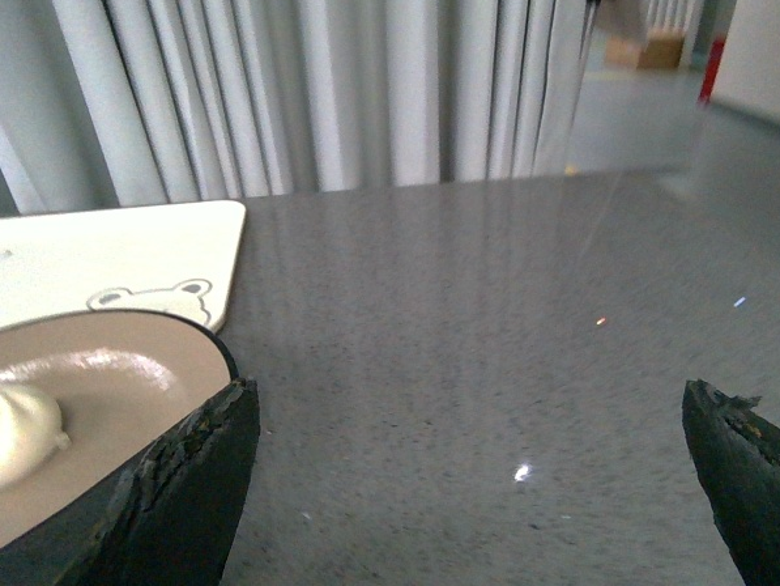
Q1. How much does the wrist need to advance for the fingertips to be even with the plate seen at (x=126, y=373)? (in meters)
A1. 0.175

Q2. Which way to the plate seen at (x=126, y=373) from the tool tip, left or right?
A2. left

